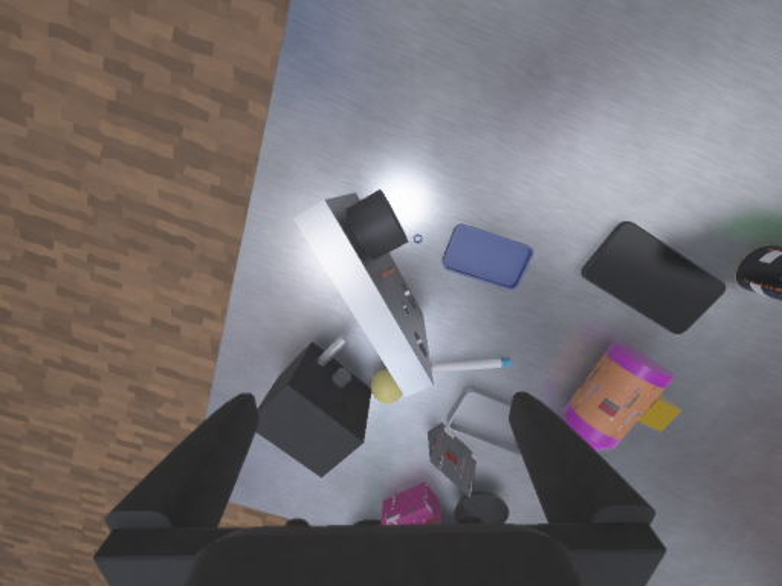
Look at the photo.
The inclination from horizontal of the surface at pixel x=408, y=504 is 89°.
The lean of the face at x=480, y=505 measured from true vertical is 89°.
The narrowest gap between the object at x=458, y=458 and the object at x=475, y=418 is 0.7cm.
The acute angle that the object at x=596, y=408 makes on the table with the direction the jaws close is 68°.
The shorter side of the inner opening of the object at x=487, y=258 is 4.9cm.
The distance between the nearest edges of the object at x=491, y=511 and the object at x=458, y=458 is 3.5cm.
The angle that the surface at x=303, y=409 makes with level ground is 1°.
